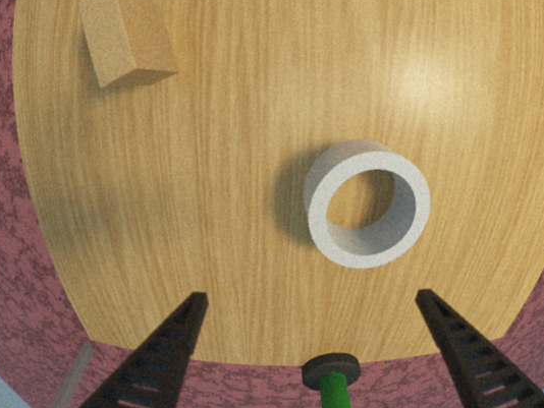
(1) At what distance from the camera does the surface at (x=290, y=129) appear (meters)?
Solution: around 0.229m
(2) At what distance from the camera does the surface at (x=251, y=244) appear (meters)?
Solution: around 0.275m
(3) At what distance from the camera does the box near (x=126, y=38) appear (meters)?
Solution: around 0.129m
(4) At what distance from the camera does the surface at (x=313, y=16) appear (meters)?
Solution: around 0.189m
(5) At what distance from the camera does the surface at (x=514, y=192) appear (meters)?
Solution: around 0.242m
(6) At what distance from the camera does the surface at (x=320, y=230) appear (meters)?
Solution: around 0.212m
